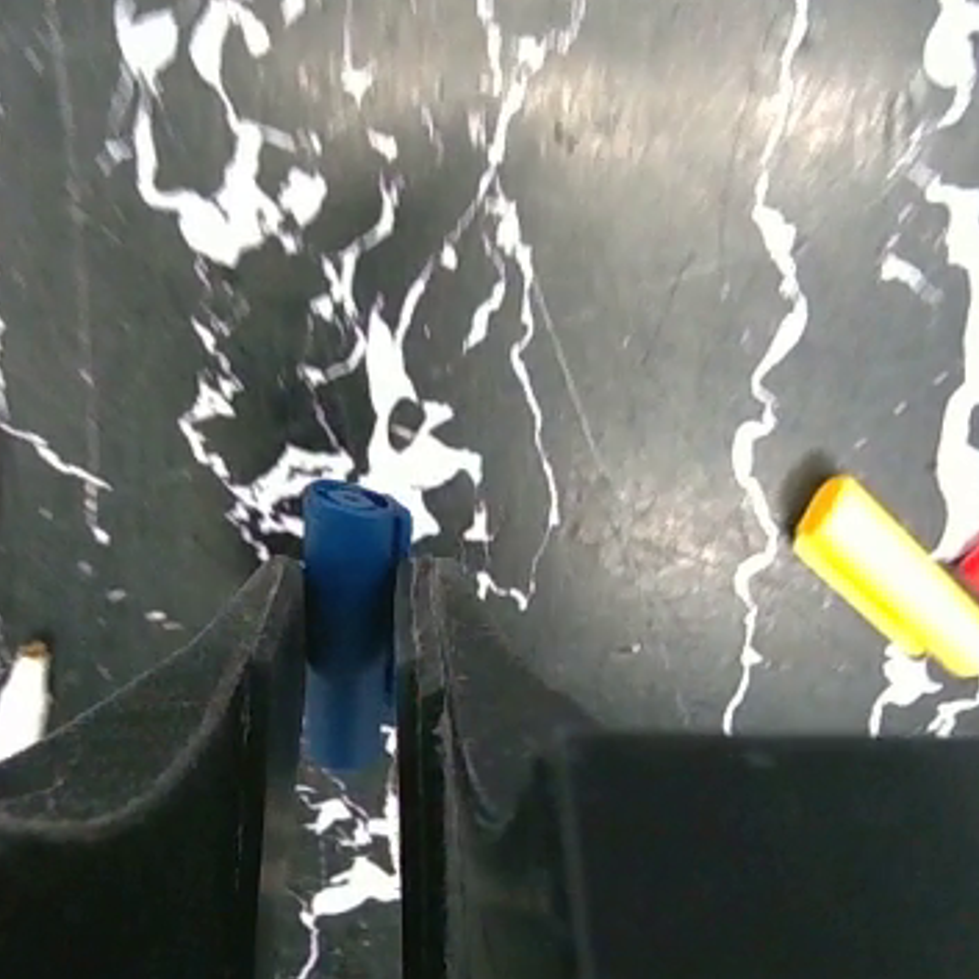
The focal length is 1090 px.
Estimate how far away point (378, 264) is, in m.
0.18
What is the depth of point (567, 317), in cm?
18.1
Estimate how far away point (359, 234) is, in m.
0.18
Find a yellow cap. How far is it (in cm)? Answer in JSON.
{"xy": [850, 542], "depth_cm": 17.9}
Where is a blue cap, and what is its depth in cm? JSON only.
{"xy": [359, 531], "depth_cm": 13.7}
